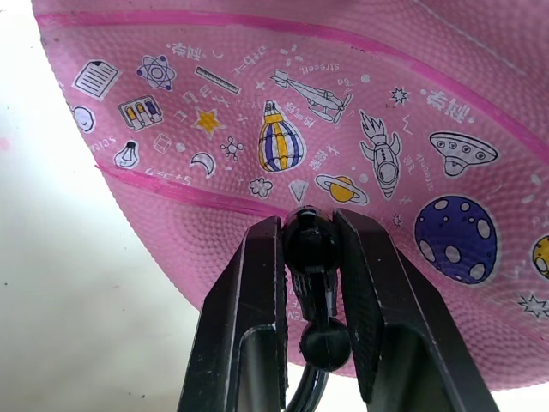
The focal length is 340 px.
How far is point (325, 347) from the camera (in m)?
0.090
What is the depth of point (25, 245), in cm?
16.9
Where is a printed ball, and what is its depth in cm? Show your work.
Pixel: (456, 236)
Edge pixels: (426, 206), (491, 271)
Size in pixels = √((491 − 426)² + (271 − 206)²) = 92 px
Real size ≈ 2.4 cm
Distance from the camera = focal length × real size / size in pixels = 340 × 2.4 / 92 = 8.9 cm
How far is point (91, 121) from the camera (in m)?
0.103
